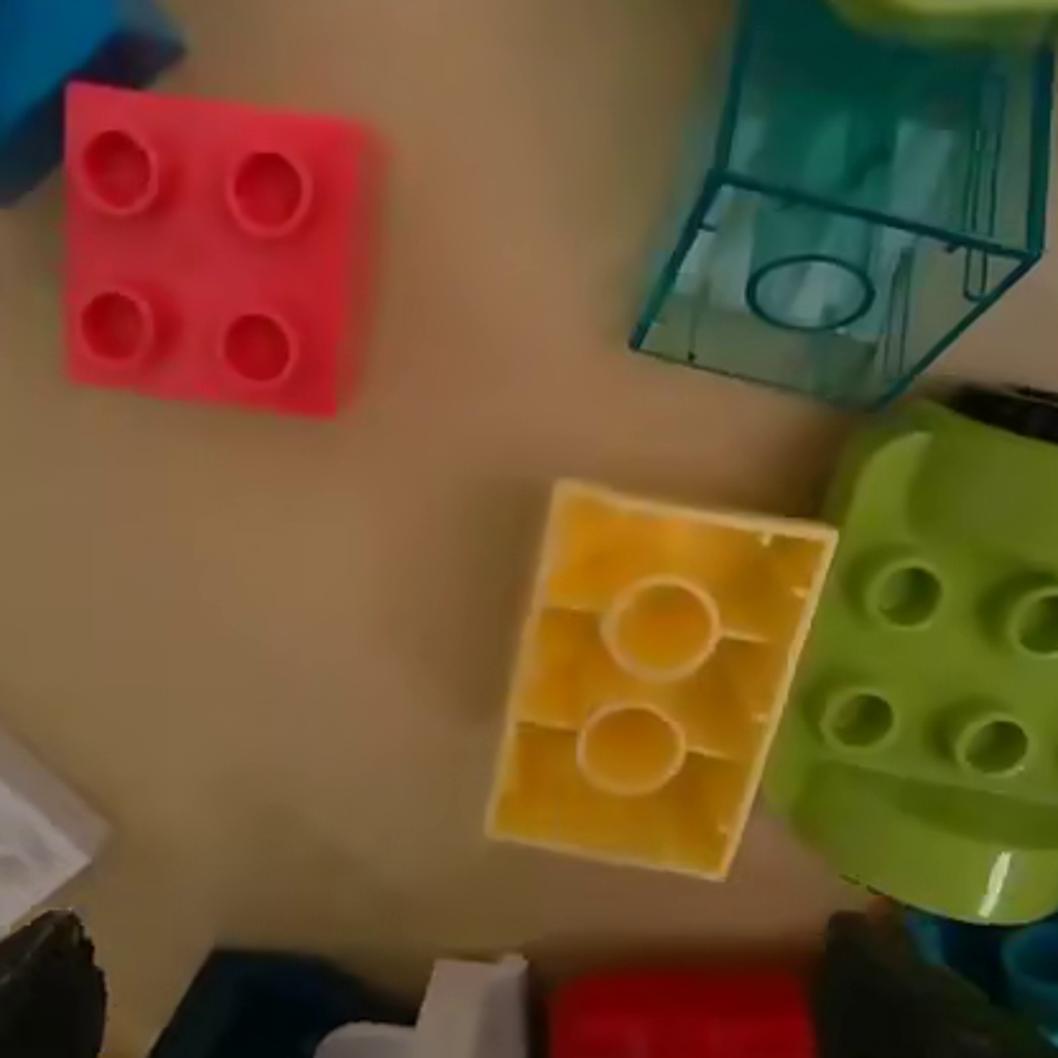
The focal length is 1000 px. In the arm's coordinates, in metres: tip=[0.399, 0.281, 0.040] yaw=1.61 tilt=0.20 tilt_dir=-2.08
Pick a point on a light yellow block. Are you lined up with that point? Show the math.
Light yellow block: pixel (669, 613)
Spot straight below the gripper: (491, 785)
Gap right in the picture ≈ 0.020 m
Gap up in the picture ≈ 0.023 m
Picture right, in the arm's axes = (cos(yaw), sin(yaw)) = (cos(1.61), sin(1.61)) = (-0.039, 0.999)
Picture up, in the arm's axes = (-sin(yaw), cos(yaw)) = (-0.999, -0.039)
Move = gap right * picture right + gap up * picture up = 0.020 * (-0.039, 0.999) + 0.023 * (-0.999, -0.039) = (-0.024, 0.019) m
New position = tip + move = (0.399, 0.281) + (-0.024, 0.019) = (0.375, 0.300) m
Distance to move = sqrt((-0.024)^2 + 0.019^2) = 0.031 m
Lined up (within 0.02 m)? 0.031 >= 0.02, so no
